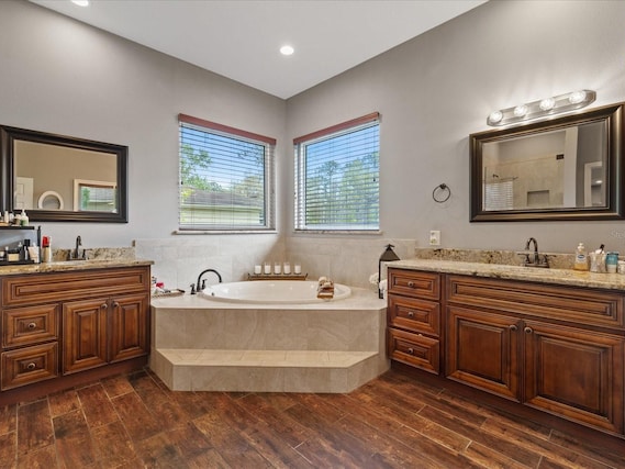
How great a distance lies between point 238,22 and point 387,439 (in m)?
3.19

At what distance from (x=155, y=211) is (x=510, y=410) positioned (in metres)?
3.19

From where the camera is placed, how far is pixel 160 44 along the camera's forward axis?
303cm

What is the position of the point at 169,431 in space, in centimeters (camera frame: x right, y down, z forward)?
(-79, 108, 180)

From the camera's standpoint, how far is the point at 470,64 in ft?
9.03

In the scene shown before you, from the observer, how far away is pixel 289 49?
316 centimetres

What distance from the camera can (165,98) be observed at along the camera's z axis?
126 inches

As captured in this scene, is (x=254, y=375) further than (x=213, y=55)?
No

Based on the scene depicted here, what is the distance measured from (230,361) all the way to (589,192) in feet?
8.64

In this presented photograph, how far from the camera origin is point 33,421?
1.86 metres

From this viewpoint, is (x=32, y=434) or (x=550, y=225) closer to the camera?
(x=32, y=434)

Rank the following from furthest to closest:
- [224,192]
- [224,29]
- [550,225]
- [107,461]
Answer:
[224,192] → [224,29] → [550,225] → [107,461]

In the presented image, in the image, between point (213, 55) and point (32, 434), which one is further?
point (213, 55)

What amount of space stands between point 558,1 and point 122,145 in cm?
353

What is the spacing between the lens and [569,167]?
230 centimetres

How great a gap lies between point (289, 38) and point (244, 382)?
2.89m

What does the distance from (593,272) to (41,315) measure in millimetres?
3477

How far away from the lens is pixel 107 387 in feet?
7.52

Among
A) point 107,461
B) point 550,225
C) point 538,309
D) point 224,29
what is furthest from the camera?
point 224,29

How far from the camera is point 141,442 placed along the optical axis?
1.70 meters

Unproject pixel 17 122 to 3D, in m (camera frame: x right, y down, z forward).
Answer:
(-2.21, -0.84, 2.40)

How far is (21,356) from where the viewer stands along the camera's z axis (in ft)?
6.72

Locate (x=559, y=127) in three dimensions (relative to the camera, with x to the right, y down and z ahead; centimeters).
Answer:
(168, -73, 233)
